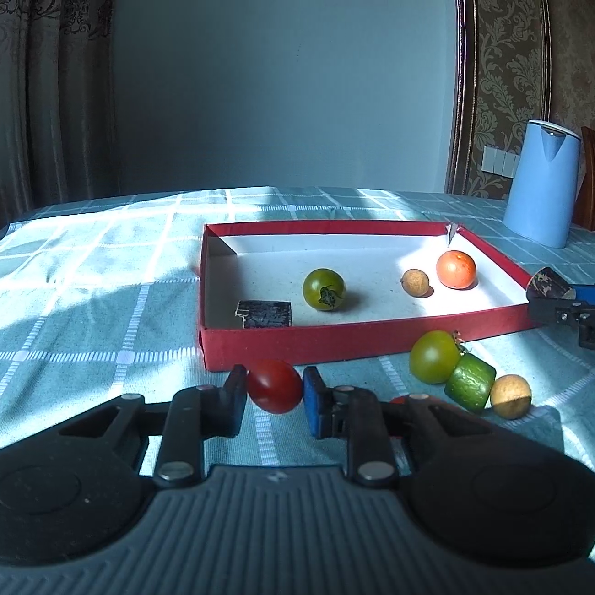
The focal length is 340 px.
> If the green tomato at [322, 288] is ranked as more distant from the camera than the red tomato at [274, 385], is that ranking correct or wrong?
correct
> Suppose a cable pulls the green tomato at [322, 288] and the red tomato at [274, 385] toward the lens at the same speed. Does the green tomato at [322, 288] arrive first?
no
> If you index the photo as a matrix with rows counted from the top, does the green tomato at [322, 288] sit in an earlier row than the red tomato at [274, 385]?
yes
